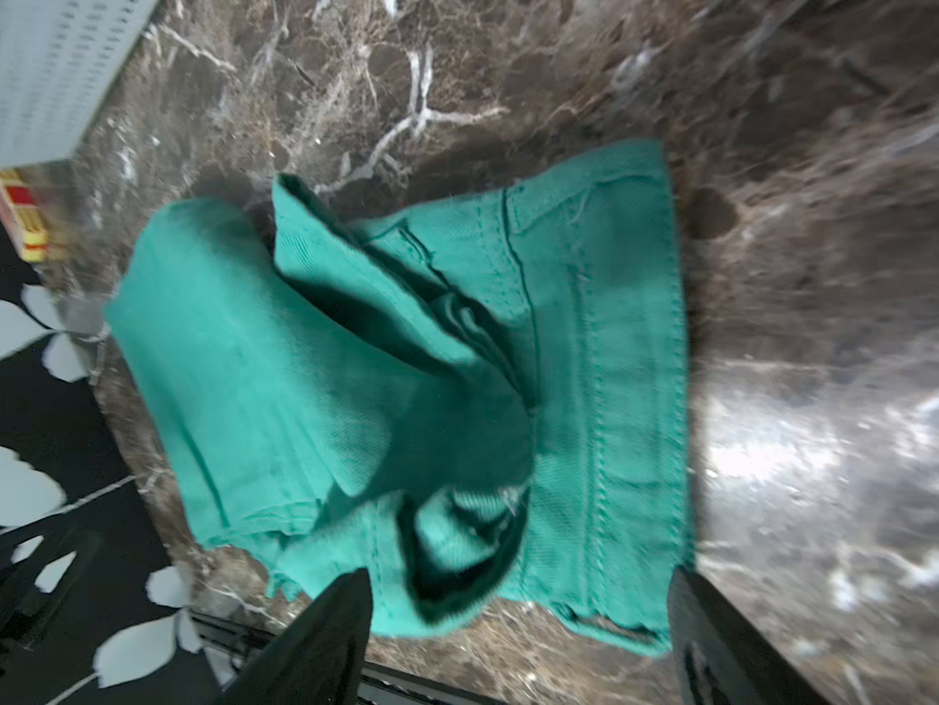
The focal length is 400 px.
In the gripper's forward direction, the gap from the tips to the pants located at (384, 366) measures 3.7 in.
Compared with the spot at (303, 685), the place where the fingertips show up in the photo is higher.
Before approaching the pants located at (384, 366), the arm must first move 2.3 in left and 0.3 in up.
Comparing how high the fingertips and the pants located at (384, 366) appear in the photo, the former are lower.
